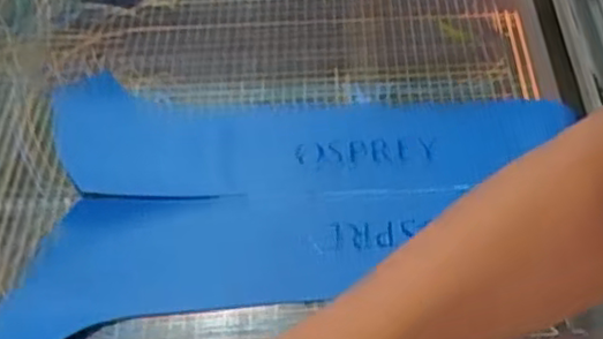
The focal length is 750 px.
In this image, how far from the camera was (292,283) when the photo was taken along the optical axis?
22.75 inches

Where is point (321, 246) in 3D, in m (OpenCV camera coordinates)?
(0.016, 0.060, 0.592)

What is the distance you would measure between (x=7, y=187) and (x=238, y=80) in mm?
214

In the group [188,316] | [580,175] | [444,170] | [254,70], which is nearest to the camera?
[580,175]

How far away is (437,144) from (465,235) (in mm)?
312

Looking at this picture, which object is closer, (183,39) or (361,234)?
(361,234)

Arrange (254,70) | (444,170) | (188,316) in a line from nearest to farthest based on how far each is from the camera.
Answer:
(188,316) → (444,170) → (254,70)

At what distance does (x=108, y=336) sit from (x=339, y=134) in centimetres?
24.4

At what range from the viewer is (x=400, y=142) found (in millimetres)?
641

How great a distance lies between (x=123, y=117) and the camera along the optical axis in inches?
26.68

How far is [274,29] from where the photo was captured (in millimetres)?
740

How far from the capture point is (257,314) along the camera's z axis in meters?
0.561

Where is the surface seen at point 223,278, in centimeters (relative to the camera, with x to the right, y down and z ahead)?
(-5.7, 8.1, 57.3)

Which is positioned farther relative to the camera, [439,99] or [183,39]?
[183,39]

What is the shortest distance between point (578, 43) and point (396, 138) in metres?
0.196

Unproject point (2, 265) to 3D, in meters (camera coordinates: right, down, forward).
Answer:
(-0.224, 0.072, 0.602)

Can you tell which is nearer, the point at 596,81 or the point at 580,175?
the point at 580,175

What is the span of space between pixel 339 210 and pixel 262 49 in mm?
202

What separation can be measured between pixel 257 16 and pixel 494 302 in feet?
1.598

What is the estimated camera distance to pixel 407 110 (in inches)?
26.15

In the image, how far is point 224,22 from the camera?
754 mm

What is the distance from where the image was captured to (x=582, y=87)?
675 millimetres

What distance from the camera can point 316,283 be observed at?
580 mm
